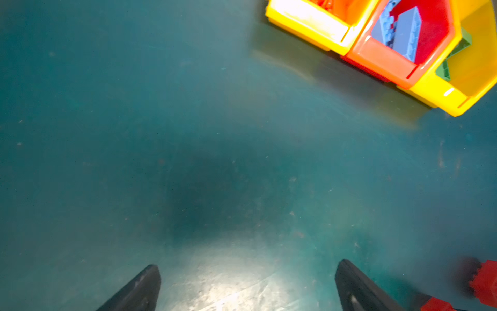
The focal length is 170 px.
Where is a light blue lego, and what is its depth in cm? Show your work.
Pixel: (408, 28)
Edge pixels: (395, 31), (418, 35)
Apparent span = sqrt((418 - 395)**2 + (35 - 31)**2) = 23 px
Real span ~ 3.3 cm
Distance from the camera = focal length * real span / apparent span = 170 * 3.3 / 23 = 24.4 cm
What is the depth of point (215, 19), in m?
0.217
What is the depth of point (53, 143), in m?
0.149
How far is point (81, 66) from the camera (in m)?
0.164
